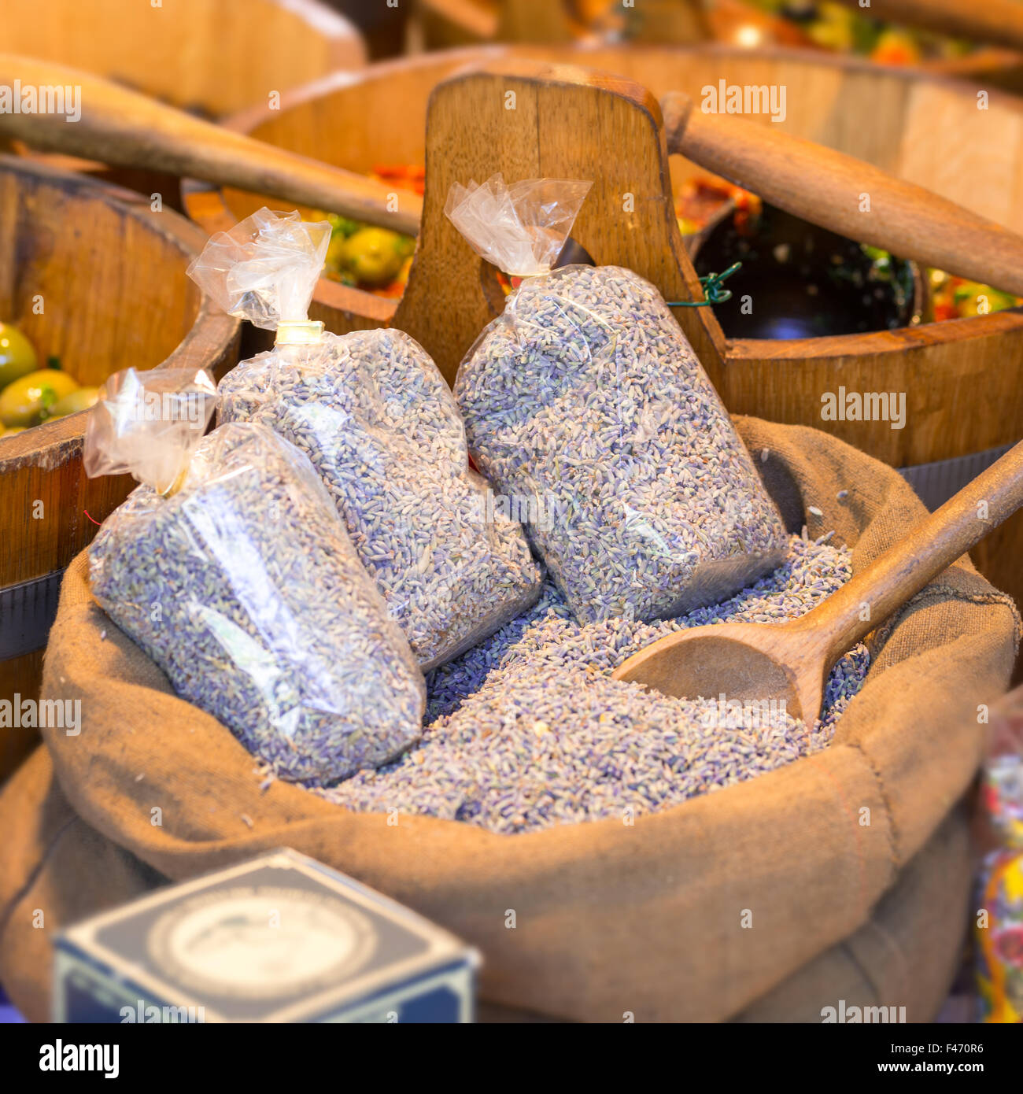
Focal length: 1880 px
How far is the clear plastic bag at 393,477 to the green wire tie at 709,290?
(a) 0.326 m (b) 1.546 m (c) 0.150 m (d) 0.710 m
c
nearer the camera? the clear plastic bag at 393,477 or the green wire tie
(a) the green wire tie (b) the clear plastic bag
b
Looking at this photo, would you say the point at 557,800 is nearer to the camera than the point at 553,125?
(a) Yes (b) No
a
